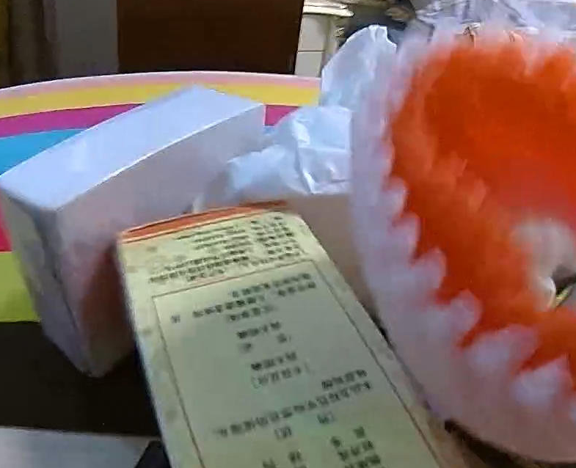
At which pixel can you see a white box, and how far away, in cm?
(122, 184), 13 cm
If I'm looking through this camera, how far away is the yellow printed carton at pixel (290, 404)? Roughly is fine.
It's 9 cm away.
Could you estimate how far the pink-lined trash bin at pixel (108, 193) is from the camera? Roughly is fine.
This photo doesn't show any pink-lined trash bin.
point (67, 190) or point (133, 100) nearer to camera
It looks like point (67, 190) is nearer.
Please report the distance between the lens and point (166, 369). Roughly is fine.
Estimated at 9 cm.
